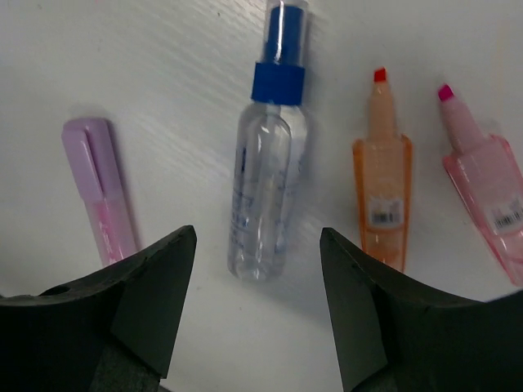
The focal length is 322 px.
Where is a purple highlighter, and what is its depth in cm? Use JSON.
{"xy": [102, 196], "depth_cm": 18.2}
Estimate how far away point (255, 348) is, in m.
0.23
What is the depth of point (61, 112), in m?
0.18
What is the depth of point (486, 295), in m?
0.18
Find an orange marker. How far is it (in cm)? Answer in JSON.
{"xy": [380, 204], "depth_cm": 15.7}
